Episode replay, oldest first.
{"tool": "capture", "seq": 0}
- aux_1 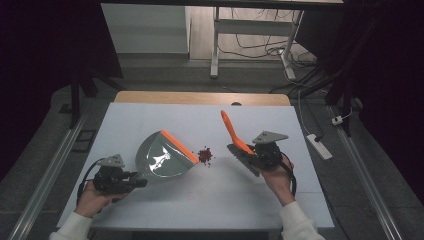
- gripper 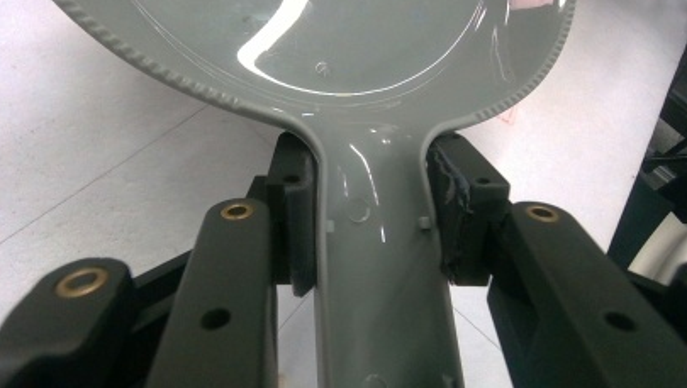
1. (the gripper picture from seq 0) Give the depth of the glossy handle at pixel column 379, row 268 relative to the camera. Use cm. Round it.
8 cm
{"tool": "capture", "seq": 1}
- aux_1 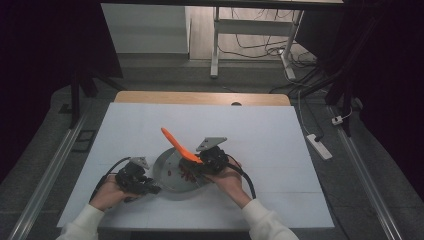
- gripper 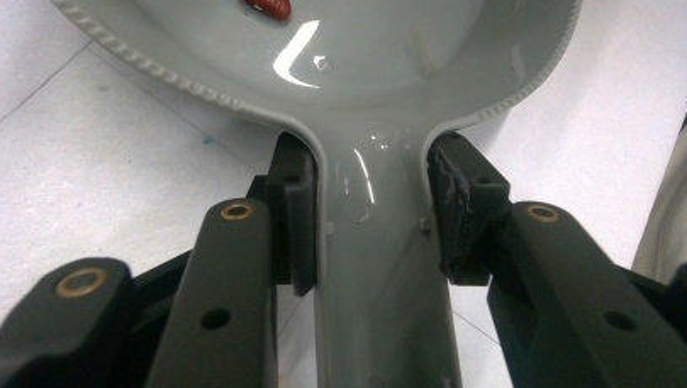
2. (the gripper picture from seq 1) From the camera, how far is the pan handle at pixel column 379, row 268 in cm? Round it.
8 cm
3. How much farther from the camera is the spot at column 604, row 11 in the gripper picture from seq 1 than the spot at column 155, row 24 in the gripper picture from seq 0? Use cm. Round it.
7 cm
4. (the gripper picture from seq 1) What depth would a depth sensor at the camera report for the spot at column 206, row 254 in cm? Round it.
6 cm
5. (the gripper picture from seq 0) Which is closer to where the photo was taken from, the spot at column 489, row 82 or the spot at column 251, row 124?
The spot at column 489, row 82
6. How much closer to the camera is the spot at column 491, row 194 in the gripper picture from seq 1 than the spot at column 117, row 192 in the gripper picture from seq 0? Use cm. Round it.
7 cm
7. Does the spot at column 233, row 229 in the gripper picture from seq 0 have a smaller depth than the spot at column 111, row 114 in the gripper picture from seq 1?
Yep
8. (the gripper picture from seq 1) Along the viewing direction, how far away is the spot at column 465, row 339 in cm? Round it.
12 cm
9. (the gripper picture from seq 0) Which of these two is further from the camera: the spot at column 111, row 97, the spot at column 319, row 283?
The spot at column 111, row 97
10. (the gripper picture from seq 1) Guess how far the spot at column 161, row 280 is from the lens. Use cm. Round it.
7 cm
